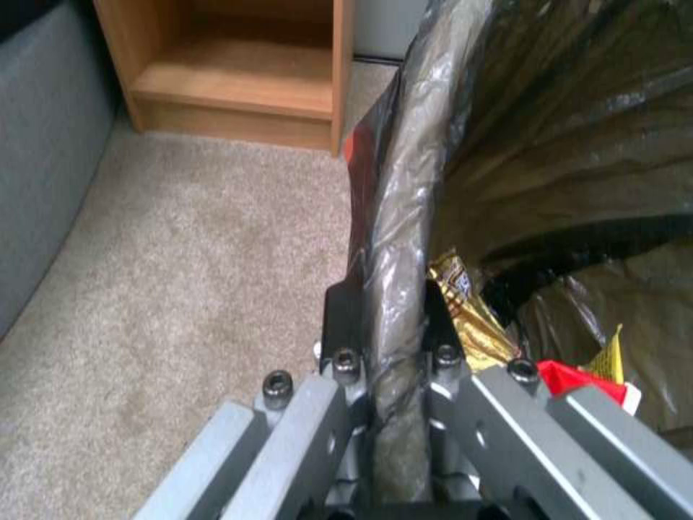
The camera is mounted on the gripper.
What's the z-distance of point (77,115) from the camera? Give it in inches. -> around 21.5 inches
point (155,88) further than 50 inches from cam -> no
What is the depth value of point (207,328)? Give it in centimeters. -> around 46.2 centimeters
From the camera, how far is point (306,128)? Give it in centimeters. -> around 64.9 centimeters
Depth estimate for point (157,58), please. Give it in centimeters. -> around 67.3 centimeters
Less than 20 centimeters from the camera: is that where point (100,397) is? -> no
